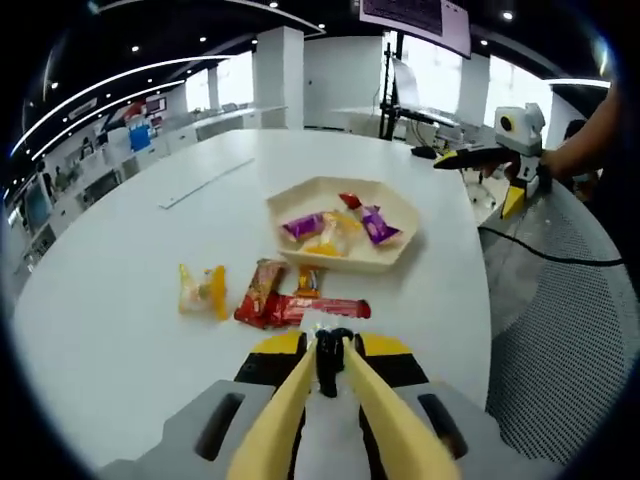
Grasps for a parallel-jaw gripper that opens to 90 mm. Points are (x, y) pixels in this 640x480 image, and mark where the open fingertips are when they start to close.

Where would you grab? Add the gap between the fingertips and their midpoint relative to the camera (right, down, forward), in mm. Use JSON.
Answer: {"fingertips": [[178, 288], [241, 296]], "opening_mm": 85, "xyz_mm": [-129, 53, 194]}

